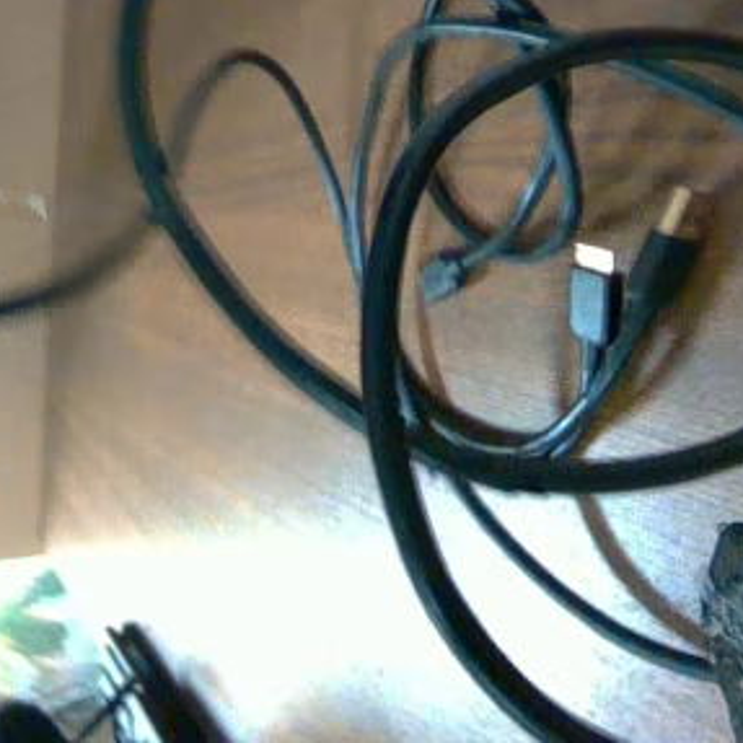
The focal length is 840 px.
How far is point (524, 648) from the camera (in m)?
0.272
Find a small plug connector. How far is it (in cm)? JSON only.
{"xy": [596, 280], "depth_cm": 23.4}
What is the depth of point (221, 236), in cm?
50.8
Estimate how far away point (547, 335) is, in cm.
26.7
